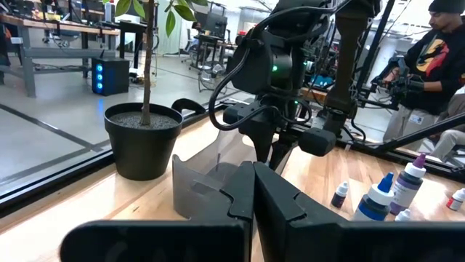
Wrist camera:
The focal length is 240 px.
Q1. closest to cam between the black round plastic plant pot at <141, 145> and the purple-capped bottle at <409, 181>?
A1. the black round plastic plant pot

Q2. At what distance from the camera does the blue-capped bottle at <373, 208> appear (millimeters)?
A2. ~305 mm

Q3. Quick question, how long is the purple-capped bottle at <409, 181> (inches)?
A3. ~4.8 in

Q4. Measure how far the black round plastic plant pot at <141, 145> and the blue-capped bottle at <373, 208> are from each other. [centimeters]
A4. ~33.0 cm

